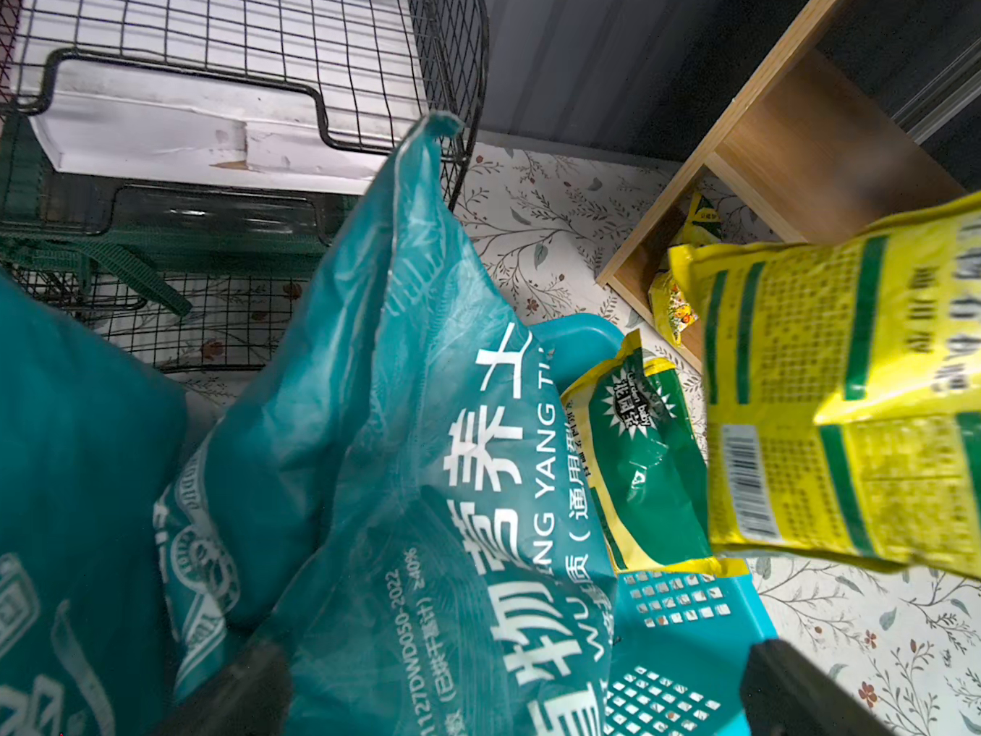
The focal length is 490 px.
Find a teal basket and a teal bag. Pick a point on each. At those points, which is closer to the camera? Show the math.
Teal basket: at (691, 620), depth ≈ 34.2 cm
Teal bag: at (377, 514), depth ≈ 15.4 cm
Comparison: 15.4 < 34.2
Answer: teal bag
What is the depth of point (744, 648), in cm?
30.6
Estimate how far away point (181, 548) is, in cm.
12.4
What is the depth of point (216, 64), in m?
0.216
